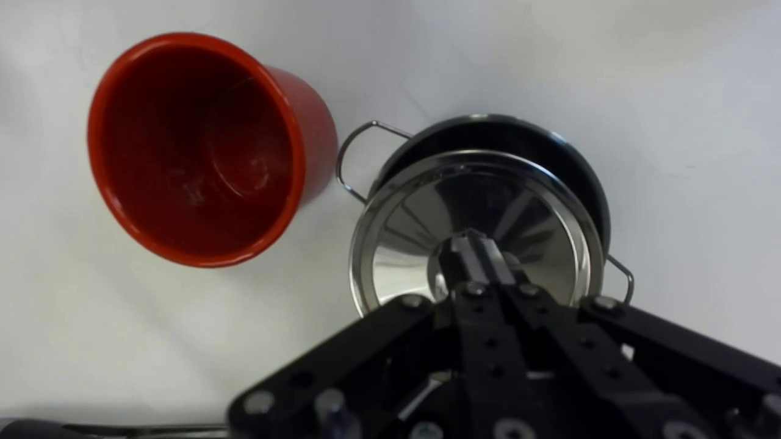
(1) For someone standing behind the camera and facing the same way, is the lid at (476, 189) to their left or right of the red cup?
(1) left (2) right
Solution: (2)
(2) If both were identical tools, which would look larger to this wrist camera, the red cup or the lid?
(1) the lid (2) the red cup
Solution: (1)
(3) In a horizontally flipped copy of this photo, is the red cup to the right or left of the lid?
(1) right (2) left
Solution: (1)
(4) For an observer way out past the red cup and the lid, facing the camera, which would be the background object, the lid or the red cup?
(1) the red cup (2) the lid
Solution: (2)
